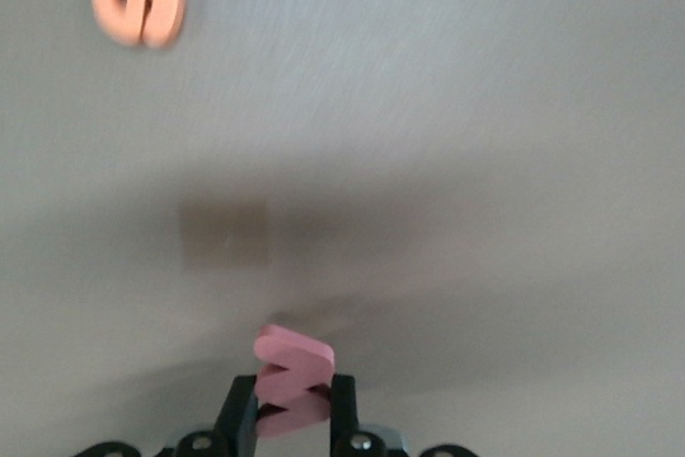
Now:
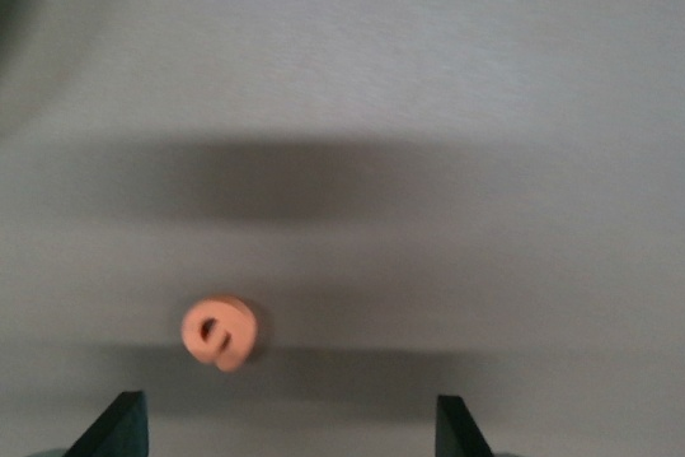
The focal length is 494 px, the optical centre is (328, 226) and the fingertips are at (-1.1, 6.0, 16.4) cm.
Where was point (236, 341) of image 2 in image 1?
out of view
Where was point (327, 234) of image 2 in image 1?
out of view
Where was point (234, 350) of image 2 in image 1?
[161, 9]
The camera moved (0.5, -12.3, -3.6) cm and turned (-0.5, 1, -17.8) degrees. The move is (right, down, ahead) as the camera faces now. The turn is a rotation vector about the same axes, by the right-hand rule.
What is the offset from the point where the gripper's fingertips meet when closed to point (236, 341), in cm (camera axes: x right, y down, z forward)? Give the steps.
Match in image 1: out of view, so can't triangulate
Estimated depth ≈ 17.8 cm
Right of the camera = (x − centre x) × depth / focal length = (236 − 328) × 17.8 / 494 = -3.3 cm
Down from the camera = (y − centre y) × depth / focal length = (341 − 226) × 17.8 / 494 = 4.1 cm
Offset = (right, down, depth) − fingertips = (-3.3, 4.1, 17.8) − (-1.1, 6.0, 16.4) = (-2.2, -1.9, 1.4) cm
Between the fingers? no
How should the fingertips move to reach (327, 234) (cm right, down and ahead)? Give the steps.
Match in image 1: out of view, so can't triangulate
Estimated depth ≈ 17.9 cm
Right of the camera = (x − centre x) × depth / focal length = (327 − 328) × 17.9 / 494 = 0.0 cm
Down from the camera = (y − centre y) × depth / focal length = (234 − 226) × 17.9 / 494 = 0.3 cm
Offset = (right, down, depth) − fingertips = (0.0, 0.3, 17.9) − (-1.1, 6.0, 16.4) = (1.1, -5.7, 1.5) cm
Between the fingers? no
